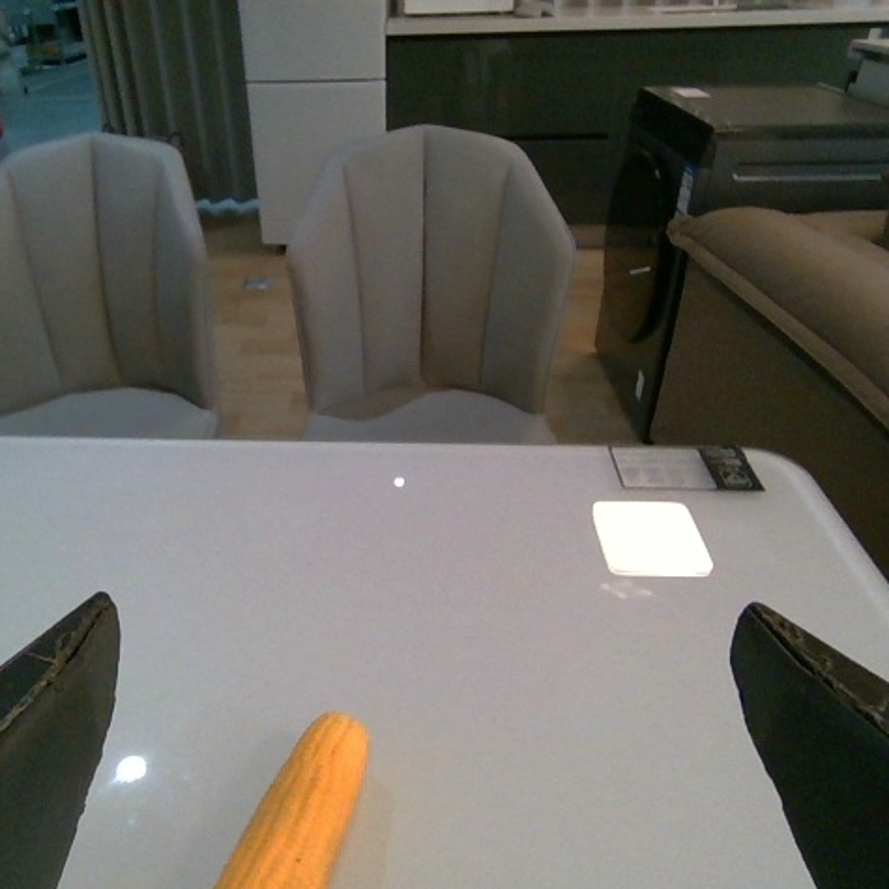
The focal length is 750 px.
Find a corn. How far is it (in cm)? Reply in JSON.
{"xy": [292, 811], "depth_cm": 38.4}
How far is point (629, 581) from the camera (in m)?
0.619
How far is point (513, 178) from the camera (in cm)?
109.4
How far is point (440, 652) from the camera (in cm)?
55.5
